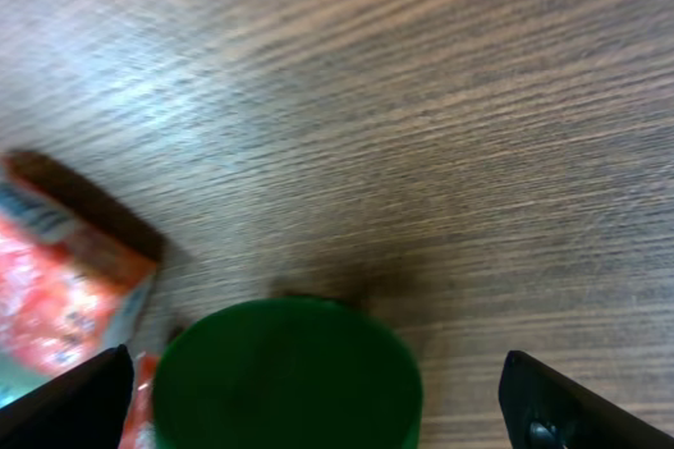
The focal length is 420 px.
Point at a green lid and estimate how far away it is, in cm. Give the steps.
Pixel: (287, 376)
Opposite edges: (157, 373), (417, 373)
Apparent size = 417 - 157 = 260 px
True size: about 6.2 cm
Distance from the camera = focal length * true size / apparent size = 420 * 6.2 / 260 = 10.0 cm
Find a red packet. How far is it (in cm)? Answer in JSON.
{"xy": [33, 280], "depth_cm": 12.7}
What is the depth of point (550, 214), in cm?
10.5
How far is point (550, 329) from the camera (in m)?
0.115
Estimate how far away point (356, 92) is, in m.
0.108
